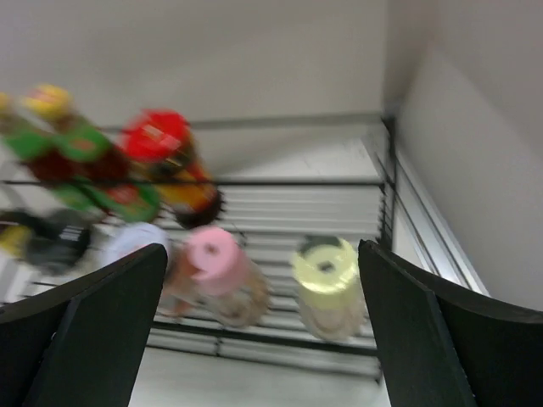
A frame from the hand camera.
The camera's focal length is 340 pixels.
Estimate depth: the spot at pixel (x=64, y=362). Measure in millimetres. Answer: 78 millimetres
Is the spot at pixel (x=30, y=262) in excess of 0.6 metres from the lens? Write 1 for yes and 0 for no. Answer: 0
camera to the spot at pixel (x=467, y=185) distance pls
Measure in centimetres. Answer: 49.7 centimetres
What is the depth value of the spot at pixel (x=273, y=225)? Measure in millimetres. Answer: 562 millimetres
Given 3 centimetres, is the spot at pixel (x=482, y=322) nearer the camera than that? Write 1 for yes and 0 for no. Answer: 0
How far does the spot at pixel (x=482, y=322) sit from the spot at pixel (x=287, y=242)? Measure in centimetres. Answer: 47.8 centimetres
